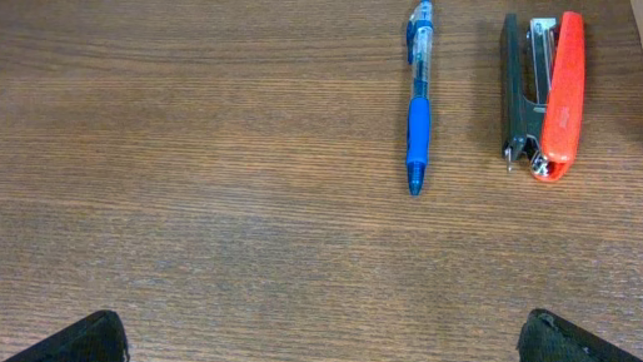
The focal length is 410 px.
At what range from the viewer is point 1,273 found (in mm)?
219

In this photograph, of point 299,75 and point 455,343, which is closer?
point 455,343

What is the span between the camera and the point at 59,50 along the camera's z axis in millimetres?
301

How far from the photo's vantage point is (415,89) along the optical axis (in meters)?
0.229

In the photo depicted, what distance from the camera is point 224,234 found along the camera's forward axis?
0.211 meters

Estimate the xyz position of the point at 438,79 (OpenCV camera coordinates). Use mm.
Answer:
(69, -60, 240)

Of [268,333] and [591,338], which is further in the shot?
[268,333]

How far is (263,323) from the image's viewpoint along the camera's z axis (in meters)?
0.187

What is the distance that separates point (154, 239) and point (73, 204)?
0.195 ft

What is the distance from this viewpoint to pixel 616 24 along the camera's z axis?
242 mm

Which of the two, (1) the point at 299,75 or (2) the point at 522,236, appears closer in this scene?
(2) the point at 522,236

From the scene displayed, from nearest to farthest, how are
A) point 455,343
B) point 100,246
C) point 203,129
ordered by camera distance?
point 455,343, point 100,246, point 203,129

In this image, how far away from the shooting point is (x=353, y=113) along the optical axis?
237 mm

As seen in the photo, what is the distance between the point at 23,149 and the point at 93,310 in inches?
5.00

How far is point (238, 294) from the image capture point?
0.641 ft

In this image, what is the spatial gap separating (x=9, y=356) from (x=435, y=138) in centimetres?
24.1

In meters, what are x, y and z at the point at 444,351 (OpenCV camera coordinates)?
(0.053, 0.073, 0.171)

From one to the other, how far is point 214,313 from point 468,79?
18.9 cm

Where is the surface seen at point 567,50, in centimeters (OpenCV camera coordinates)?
(13.1, -6.9, 21.3)

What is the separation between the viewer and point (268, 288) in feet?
0.639

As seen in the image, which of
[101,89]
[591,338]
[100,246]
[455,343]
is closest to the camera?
[591,338]

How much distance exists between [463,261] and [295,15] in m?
0.199

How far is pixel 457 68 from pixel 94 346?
0.228 m
